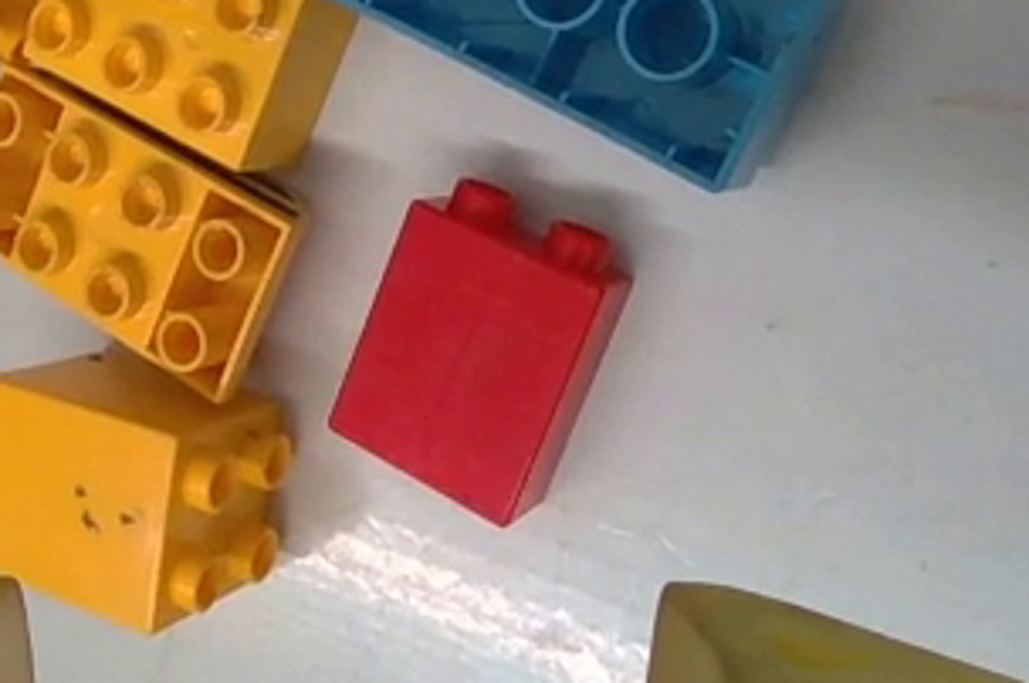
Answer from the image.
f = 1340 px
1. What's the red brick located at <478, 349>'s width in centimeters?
3.3
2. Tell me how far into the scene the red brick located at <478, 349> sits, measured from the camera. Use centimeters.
19.1
